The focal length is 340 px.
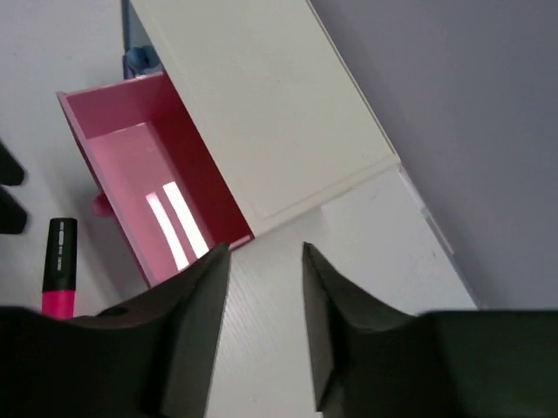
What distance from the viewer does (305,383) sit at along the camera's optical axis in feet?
1.315

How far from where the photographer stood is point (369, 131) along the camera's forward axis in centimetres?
32.1

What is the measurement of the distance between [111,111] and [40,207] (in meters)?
0.149

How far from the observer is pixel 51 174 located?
1.166 ft

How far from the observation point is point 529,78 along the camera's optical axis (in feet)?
1.205

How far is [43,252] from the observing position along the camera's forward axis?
1.100ft

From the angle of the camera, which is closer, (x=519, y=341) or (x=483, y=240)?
(x=519, y=341)

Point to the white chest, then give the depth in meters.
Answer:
[261, 105], 0.284 meters

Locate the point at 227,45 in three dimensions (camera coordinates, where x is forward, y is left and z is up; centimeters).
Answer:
(28.7, 4.3, 14.3)

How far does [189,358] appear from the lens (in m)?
0.079

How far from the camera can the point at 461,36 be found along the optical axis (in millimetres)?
402

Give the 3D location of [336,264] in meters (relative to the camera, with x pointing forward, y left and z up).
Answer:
(0.458, -0.076, -0.067)

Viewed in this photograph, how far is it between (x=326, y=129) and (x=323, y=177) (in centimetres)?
4.7

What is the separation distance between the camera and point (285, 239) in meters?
0.439

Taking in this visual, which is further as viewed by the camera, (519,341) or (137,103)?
(137,103)

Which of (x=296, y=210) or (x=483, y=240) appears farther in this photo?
(x=483, y=240)

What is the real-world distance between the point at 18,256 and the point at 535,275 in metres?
0.622

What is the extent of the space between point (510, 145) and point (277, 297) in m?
0.341
